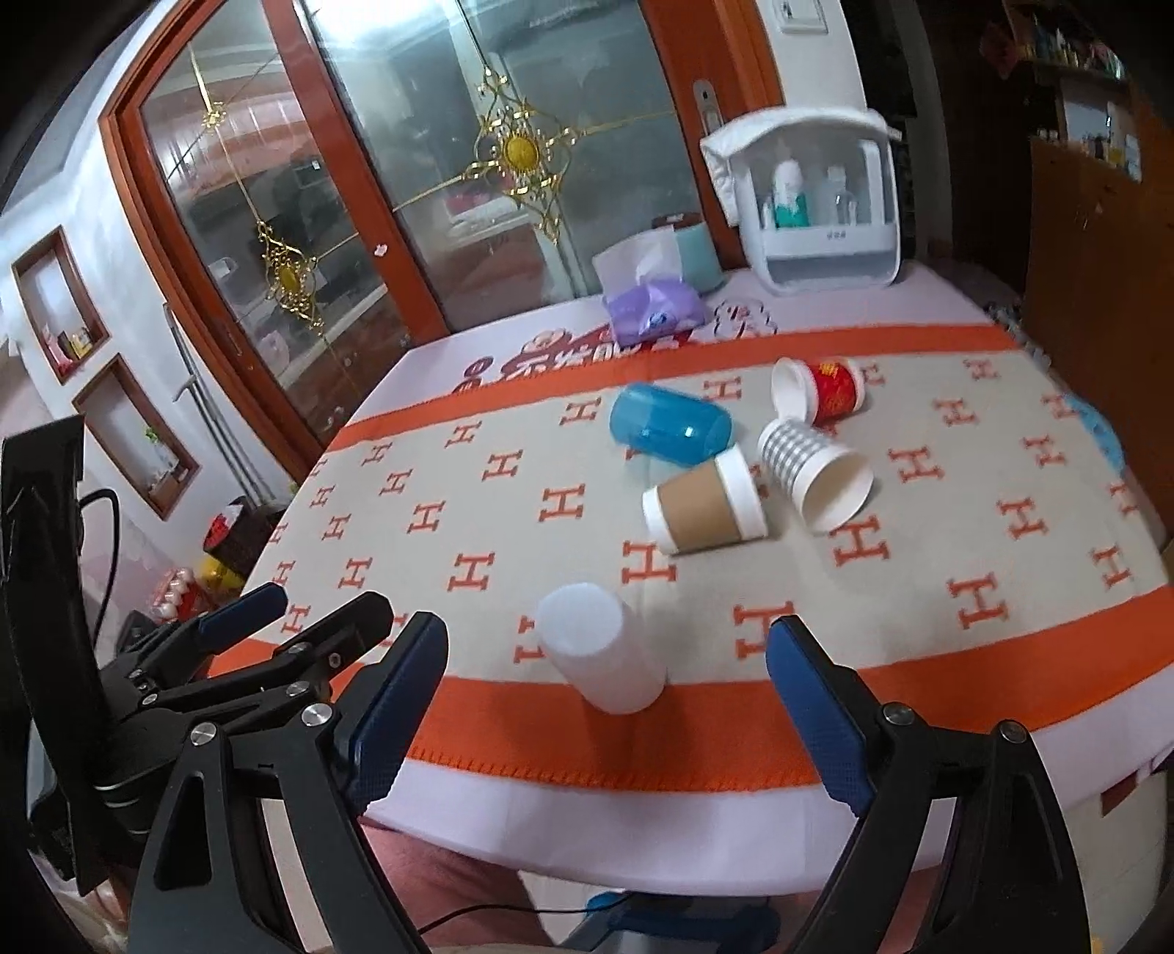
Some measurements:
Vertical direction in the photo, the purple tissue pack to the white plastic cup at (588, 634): down.
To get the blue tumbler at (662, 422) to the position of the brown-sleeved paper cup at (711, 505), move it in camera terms 0.02 meters to the right, 0.08 meters down and 0.09 meters back.
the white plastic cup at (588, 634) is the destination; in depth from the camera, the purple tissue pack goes closer
